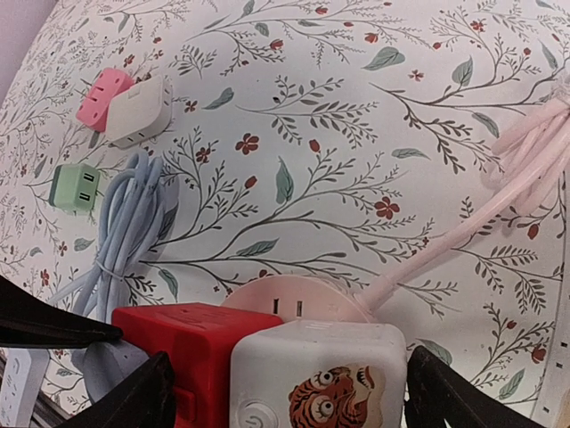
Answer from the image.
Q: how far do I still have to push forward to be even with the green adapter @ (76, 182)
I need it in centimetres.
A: roughly 14.9 centimetres
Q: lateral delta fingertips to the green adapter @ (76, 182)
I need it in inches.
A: left 7.2 inches
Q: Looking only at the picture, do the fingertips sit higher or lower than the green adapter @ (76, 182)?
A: lower
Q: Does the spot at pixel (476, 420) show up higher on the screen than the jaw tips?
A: no
